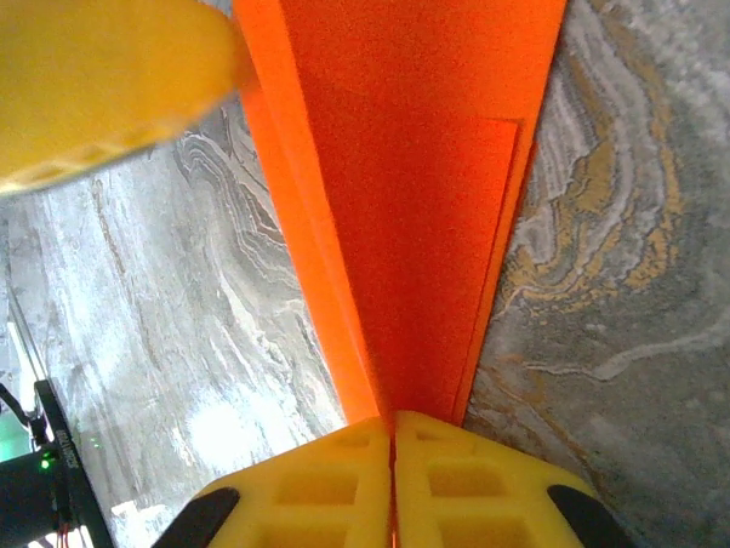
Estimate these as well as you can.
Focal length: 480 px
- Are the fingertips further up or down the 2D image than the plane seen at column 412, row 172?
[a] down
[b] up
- [a] down
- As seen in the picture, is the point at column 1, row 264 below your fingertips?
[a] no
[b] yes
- [a] no
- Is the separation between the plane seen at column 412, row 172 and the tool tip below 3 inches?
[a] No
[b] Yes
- [b] Yes
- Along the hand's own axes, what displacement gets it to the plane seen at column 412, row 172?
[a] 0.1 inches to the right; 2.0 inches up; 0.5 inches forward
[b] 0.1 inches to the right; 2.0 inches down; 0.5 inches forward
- [a] 0.1 inches to the right; 2.0 inches up; 0.5 inches forward
